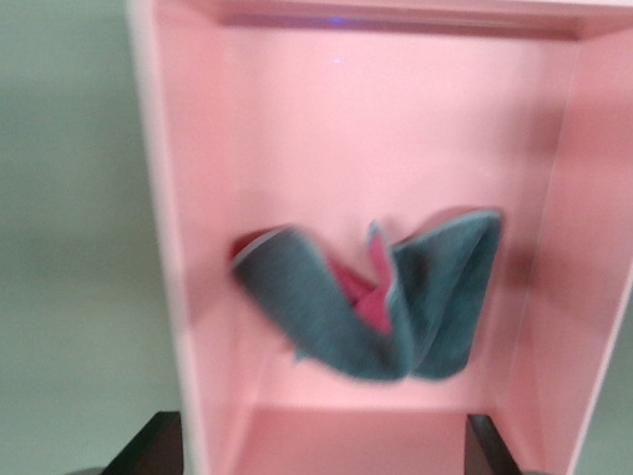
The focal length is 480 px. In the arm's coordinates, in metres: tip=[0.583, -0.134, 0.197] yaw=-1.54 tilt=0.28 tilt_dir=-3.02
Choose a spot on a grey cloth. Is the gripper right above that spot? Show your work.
Grey cloth: at (434, 298)
Going straight down, the gripper lands at: (335, 225)
Offset right in the picture ≈ 0.068 m
Offset up in the picture ≈ -0.045 m
Picture right, in the arm's axes = (cos(yaw), sin(yaw)) = (cos(-1.54), sin(-1.54)) = (0.031, -1.000)
Picture up, in the arm's axes = (-sin(yaw), cos(yaw)) = (1.000, 0.031)
Move = offset right · picture right + offset up · picture up = 0.068 · (0.031, -1.000) + (-0.045) · (1.000, 0.031) = (-0.043, -0.069) m
Target = tip + move = (0.583, -0.134) + (-0.043, -0.069) = (0.540, -0.203) m
Distance to move = √((-0.043)² + (-0.069)²) = 0.081 m
Lined up (within 0.02 m)? 0.081 ≥ 0.02, so no
